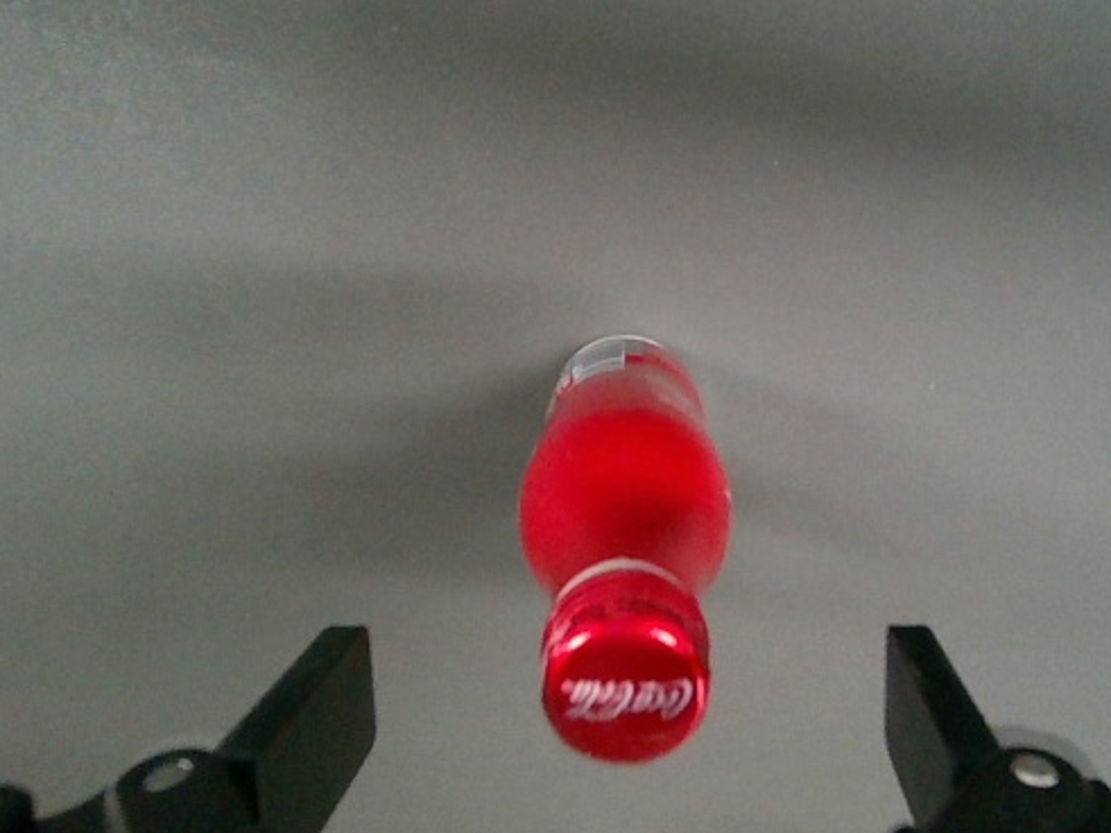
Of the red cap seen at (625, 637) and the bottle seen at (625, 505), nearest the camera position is the red cap.
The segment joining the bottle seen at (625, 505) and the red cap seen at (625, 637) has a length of 4cm.
